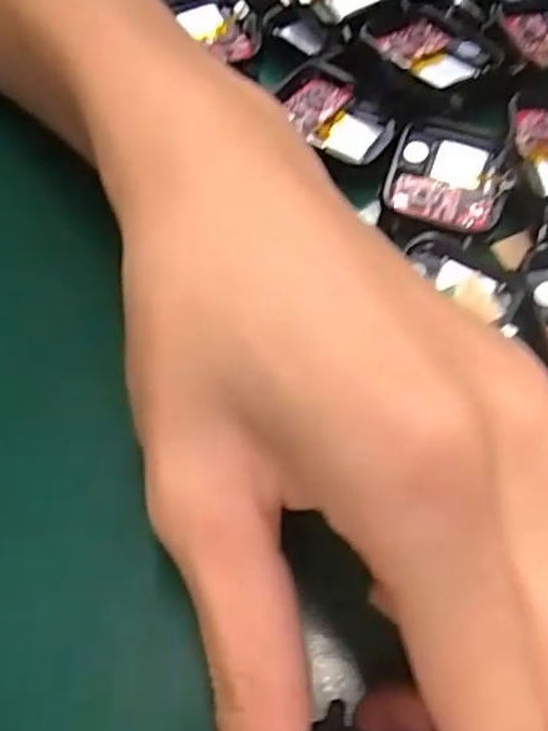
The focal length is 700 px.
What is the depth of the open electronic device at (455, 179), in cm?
21.8
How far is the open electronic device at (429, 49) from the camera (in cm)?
23.5
